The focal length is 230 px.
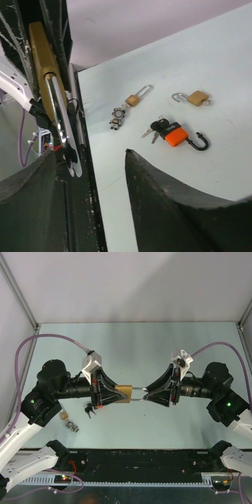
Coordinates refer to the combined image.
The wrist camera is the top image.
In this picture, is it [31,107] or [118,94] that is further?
[118,94]

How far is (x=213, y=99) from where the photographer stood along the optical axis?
55.1cm

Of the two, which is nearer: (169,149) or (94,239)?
(94,239)

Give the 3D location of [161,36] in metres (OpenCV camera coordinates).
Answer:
(0.119, -0.310, 0.810)

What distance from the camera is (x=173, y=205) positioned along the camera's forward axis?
0.208ft

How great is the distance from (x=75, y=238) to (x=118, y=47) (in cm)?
62.1

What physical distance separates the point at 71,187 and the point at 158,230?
1.479 ft

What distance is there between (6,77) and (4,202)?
46.8 cm

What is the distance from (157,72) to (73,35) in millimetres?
305

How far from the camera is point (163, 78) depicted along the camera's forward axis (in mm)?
633

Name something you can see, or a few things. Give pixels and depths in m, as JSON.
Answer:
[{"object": "shackle", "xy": [59, 118], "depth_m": 0.121}, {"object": "orange padlock", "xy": [174, 134], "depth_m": 0.493}]

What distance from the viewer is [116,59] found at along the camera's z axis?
742 millimetres

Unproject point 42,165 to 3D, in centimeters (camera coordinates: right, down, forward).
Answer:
(-4.0, 1.9, 10.3)

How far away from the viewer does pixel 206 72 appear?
0.605 meters

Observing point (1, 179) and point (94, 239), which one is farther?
point (1, 179)

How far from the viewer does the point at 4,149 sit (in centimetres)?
62.2

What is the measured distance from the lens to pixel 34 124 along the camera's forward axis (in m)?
0.652

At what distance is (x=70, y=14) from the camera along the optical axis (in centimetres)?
67.0
